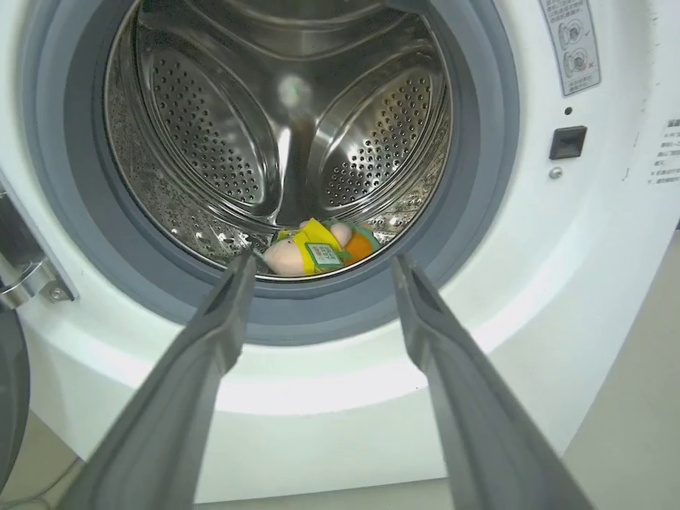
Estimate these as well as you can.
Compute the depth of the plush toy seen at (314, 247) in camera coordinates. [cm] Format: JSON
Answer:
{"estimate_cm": 46.1}
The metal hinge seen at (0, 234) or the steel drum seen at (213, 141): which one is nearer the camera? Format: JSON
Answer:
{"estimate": "metal hinge"}
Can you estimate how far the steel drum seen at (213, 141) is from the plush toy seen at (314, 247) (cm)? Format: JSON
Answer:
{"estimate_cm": 29.6}
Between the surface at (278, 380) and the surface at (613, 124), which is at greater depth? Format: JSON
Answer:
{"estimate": "surface at (278, 380)"}
